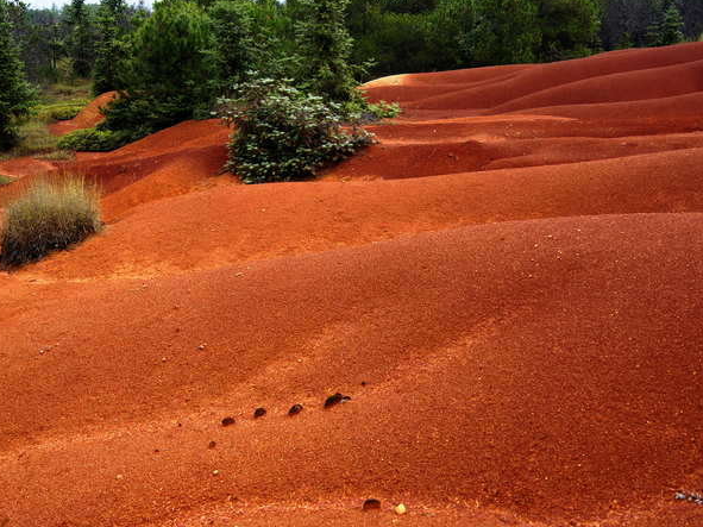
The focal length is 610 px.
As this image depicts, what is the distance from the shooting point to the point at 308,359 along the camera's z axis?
182 inches

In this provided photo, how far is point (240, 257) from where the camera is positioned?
7.63m

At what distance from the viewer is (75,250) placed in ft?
26.6

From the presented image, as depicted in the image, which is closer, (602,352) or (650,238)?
(602,352)

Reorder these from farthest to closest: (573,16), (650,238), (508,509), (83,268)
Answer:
1. (573,16)
2. (83,268)
3. (650,238)
4. (508,509)

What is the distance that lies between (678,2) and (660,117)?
3188 centimetres

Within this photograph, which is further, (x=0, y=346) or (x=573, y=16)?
(x=573, y=16)

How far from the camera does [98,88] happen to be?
108ft

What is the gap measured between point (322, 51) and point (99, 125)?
12.4 m

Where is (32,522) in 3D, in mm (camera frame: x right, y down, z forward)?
(-1709, 1392, 3437)

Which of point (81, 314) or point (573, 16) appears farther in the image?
point (573, 16)

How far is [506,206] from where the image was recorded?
26.5 ft

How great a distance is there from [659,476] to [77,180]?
33.9 feet

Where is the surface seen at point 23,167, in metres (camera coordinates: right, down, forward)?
(-10.00, -2.96, 19.19)

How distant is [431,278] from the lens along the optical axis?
508cm

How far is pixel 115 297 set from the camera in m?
6.14

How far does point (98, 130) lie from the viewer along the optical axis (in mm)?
22607

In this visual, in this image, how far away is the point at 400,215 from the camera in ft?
27.4

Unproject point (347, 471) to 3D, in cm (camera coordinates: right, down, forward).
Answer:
(-2, 113, 337)

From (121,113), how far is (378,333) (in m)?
20.2

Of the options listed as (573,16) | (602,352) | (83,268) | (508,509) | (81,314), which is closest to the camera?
(508,509)

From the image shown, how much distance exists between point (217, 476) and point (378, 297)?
6.75ft

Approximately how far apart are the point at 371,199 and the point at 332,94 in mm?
6587
